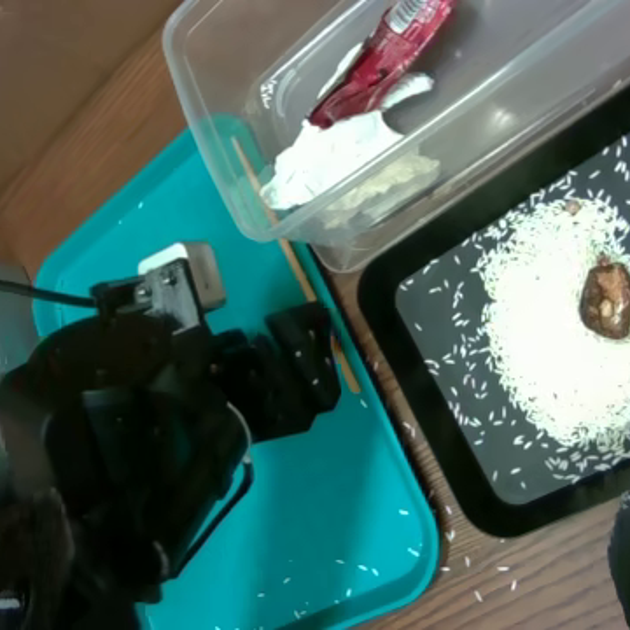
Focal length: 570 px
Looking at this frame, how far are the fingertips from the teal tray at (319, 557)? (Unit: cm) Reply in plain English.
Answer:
From the fingertips, the distance to the teal tray at (319, 557) comes to 34.6 centimeters.
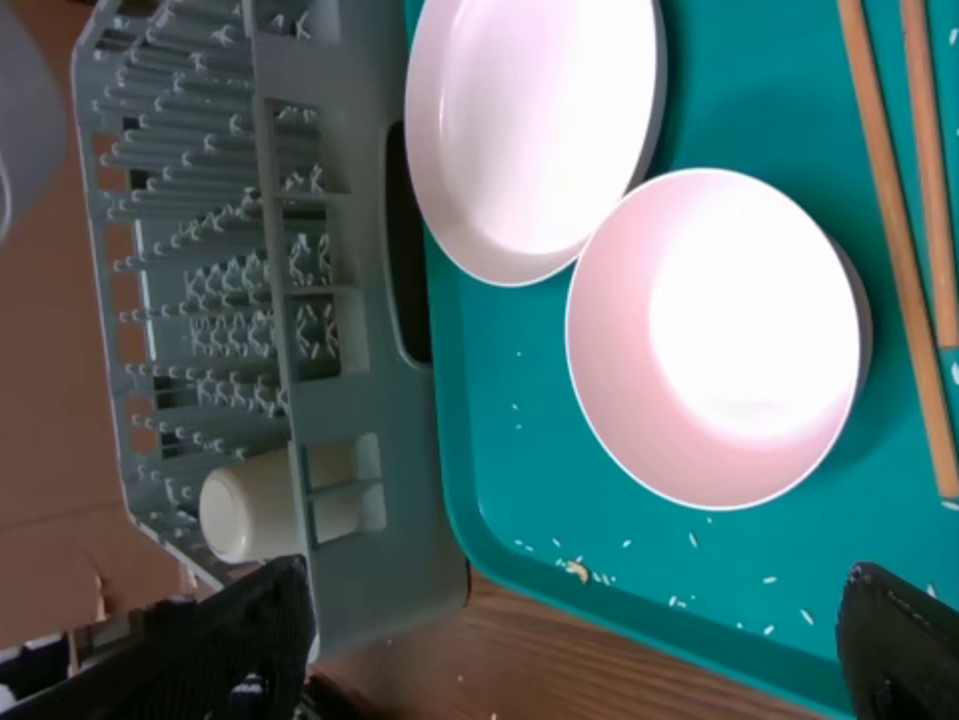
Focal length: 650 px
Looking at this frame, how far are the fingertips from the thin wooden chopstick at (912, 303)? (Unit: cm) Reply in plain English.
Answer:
From the fingertips, the distance to the thin wooden chopstick at (912, 303) comes to 17.4 centimeters.
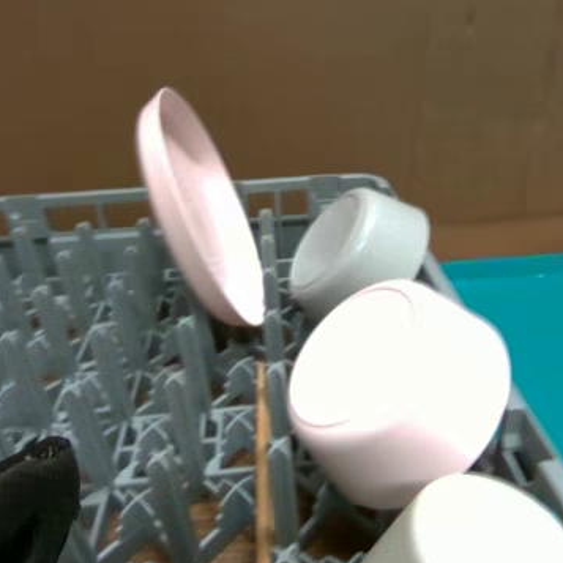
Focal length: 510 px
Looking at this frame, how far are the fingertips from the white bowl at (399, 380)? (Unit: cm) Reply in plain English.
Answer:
From the fingertips, the distance to the white bowl at (399, 380) comes to 12.8 centimeters.
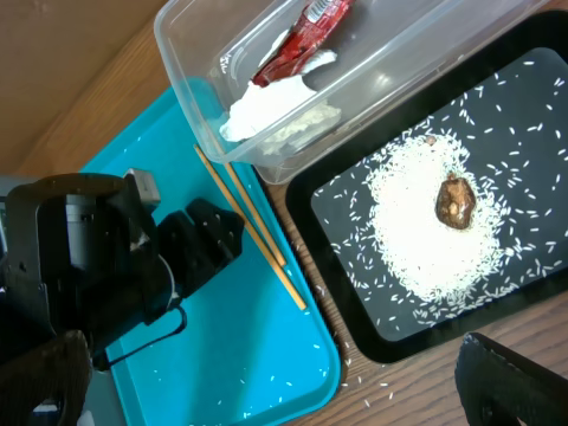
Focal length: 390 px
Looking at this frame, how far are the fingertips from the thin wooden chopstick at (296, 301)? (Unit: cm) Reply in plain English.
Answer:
From the fingertips, the distance to the thin wooden chopstick at (296, 301) comes to 30.6 centimeters.
